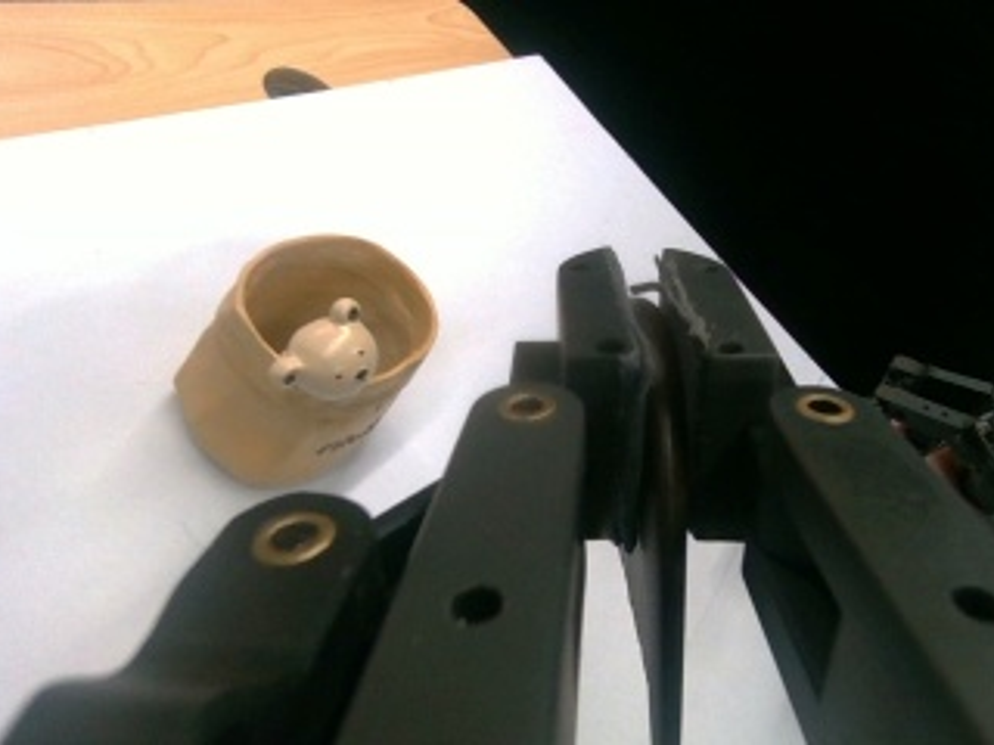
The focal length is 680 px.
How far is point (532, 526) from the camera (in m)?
0.064
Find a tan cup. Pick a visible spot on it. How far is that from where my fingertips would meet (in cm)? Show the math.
Where the fingertips would meet: at (623, 343), depth ≈ 10.8 cm
Tan cup: at (274, 433), depth ≈ 24.6 cm
Ahead = object depth - fingertip depth = 24.6 - 10.8 = 13.8 cm
Right of the fingertips ≈ -12.1 cm
Down from the fingertips ≈ 2.7 cm
Straight-line distance = sqrt(ahead^2 + right^2 + down^2) = sqrt(13.8^2 + (-12.1)^2 + 2.7^2) = 18.6 cm
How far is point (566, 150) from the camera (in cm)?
55.7
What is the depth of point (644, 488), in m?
0.096
